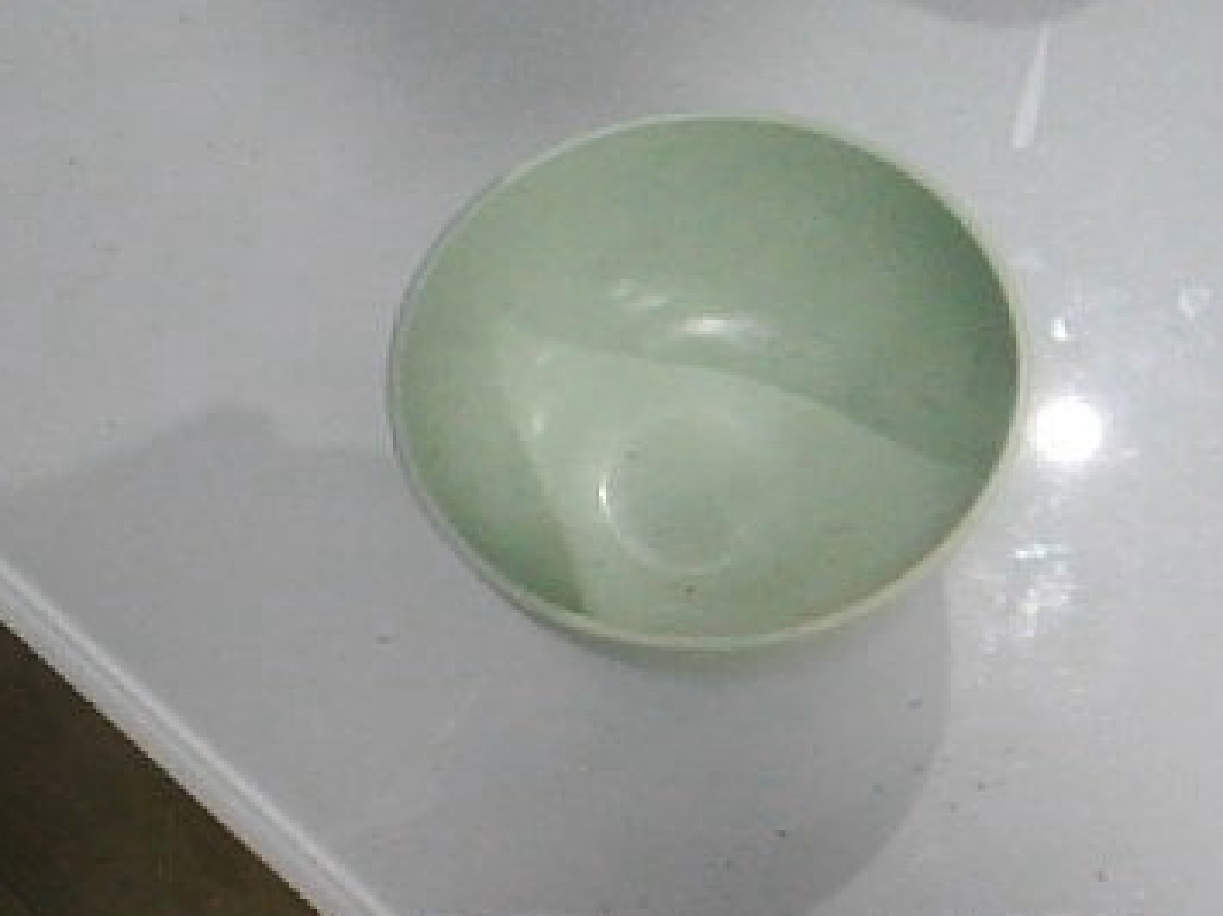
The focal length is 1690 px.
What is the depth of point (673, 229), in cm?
39.9
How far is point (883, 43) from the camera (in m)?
0.47
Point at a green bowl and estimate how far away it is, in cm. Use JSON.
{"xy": [707, 349], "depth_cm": 41.9}
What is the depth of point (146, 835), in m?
1.18
